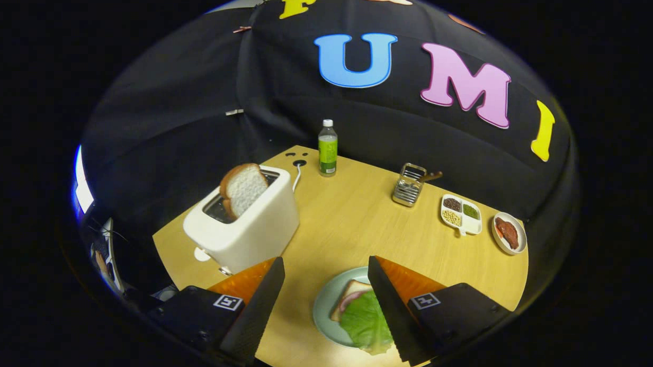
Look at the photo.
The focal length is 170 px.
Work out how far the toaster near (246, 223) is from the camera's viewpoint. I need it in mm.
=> approx. 218 mm
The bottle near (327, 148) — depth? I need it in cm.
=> approx. 55 cm
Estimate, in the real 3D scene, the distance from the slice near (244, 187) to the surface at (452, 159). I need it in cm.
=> approx. 67 cm
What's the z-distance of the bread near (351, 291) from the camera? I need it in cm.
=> approx. 24 cm
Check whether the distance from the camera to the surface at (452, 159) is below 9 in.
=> no
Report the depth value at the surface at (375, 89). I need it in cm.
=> approx. 53 cm
